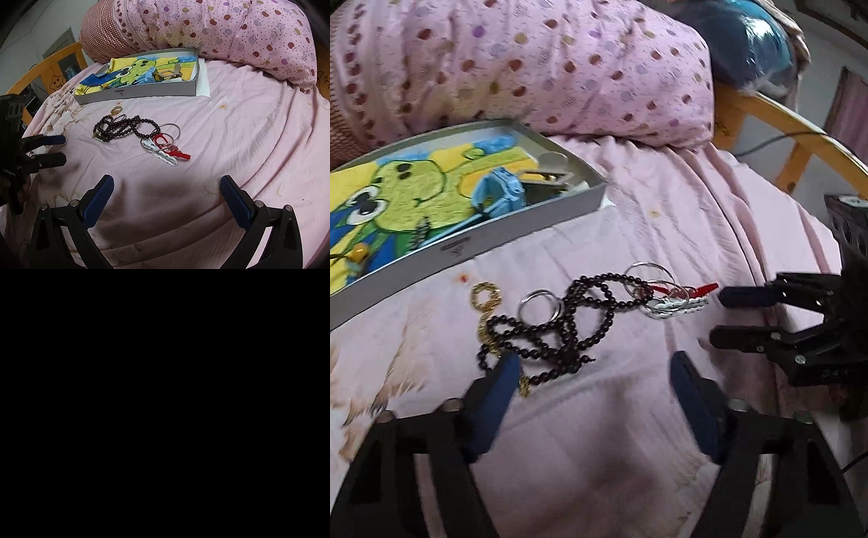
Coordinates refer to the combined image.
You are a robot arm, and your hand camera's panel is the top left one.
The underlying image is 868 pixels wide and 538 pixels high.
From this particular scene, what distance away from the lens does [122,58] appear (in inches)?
16.04

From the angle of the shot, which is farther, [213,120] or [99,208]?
[213,120]

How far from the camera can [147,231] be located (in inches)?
3.90

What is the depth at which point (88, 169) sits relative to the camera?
0.16 metres

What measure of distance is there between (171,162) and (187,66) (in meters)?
0.30

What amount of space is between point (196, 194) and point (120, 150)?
0.389ft

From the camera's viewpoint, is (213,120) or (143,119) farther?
(143,119)

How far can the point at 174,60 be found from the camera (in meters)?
0.36

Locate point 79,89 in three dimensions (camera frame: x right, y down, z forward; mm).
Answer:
(-267, -155, 305)

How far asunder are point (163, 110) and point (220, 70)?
0.22 m

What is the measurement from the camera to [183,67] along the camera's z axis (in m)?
0.32

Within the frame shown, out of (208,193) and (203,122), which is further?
(203,122)

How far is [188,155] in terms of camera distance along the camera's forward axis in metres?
0.14

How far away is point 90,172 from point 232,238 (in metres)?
0.19

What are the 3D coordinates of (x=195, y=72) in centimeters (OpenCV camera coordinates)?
(7.6, -16.8, 28.6)

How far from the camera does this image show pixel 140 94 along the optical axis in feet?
0.83

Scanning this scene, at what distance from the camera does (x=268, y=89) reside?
0.20m

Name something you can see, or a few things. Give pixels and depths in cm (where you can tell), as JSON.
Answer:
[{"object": "pink apple-print quilt", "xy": [237, 30]}, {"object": "pink bedsheet", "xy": [237, 128], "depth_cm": 16.0}, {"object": "shallow grey box", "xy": [144, 90], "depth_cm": 24.4}, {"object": "white dotted clip", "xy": [165, 156], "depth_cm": 15.5}, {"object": "red knotted cord", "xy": [177, 154]}]
